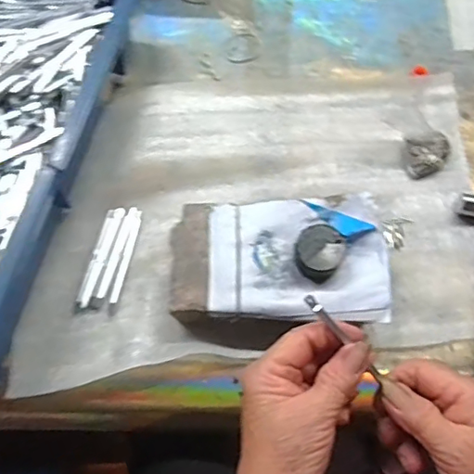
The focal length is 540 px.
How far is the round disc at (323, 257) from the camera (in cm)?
42.1
